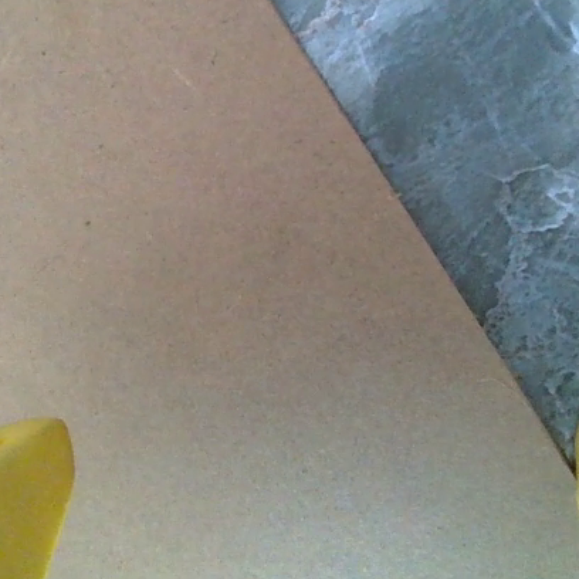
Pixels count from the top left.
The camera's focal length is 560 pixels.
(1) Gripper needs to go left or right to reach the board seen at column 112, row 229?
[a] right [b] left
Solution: [b]
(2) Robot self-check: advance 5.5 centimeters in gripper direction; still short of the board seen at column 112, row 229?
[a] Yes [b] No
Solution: [b]
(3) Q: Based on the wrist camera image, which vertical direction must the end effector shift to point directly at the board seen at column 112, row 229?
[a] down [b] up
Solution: [b]
